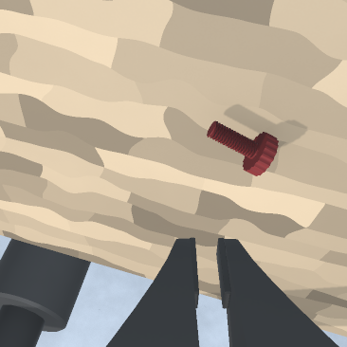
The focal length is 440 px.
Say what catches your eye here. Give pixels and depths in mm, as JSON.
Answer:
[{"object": "bolt", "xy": [252, 150], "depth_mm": 191}]

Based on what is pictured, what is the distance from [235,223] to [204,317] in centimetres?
44.7

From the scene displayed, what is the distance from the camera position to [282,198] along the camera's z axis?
232 millimetres

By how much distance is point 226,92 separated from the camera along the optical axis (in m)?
0.184

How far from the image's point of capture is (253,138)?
202mm

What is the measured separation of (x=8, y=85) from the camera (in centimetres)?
21.3

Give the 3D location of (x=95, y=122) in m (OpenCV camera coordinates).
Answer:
(-0.039, -0.025, 0.219)

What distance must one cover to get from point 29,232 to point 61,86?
170 millimetres

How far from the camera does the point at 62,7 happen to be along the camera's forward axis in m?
0.170

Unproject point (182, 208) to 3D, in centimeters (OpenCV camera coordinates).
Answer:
(0.5, 2.0, 26.1)

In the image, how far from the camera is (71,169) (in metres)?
0.256

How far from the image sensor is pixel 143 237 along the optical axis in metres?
0.301

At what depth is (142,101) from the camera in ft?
0.655

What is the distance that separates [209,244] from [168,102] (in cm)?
12.2
